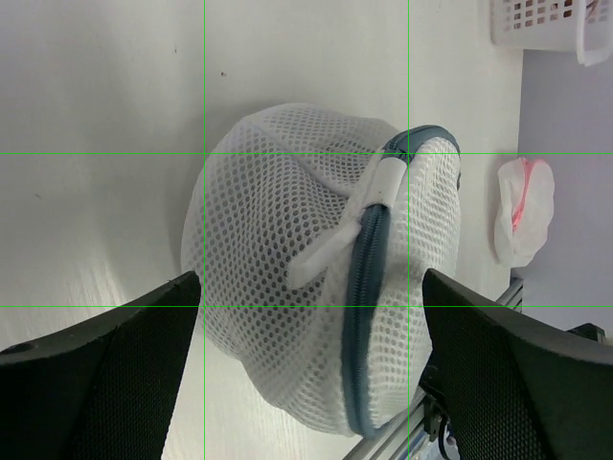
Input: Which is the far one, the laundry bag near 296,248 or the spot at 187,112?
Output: The spot at 187,112.
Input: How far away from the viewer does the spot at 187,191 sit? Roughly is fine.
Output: 210 mm.
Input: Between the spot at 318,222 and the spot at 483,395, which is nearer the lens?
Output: The spot at 483,395.
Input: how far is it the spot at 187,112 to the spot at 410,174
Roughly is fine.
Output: 129 mm.
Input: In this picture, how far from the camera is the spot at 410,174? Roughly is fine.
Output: 145 mm.
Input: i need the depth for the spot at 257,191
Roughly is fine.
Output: 161 mm.
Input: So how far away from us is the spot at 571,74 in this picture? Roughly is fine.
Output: 604 mm.
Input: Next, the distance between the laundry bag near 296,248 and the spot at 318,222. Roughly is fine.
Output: 13 mm.
